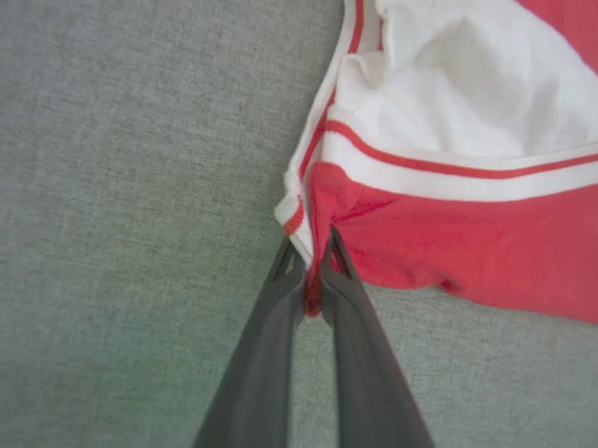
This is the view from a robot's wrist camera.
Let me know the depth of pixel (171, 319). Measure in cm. about 10.7 centimeters
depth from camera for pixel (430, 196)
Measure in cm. about 11.6 centimeters
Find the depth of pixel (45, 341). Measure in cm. about 9.9 centimeters
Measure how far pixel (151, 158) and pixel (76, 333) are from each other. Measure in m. about 0.063 meters
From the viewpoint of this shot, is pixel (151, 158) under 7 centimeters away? no
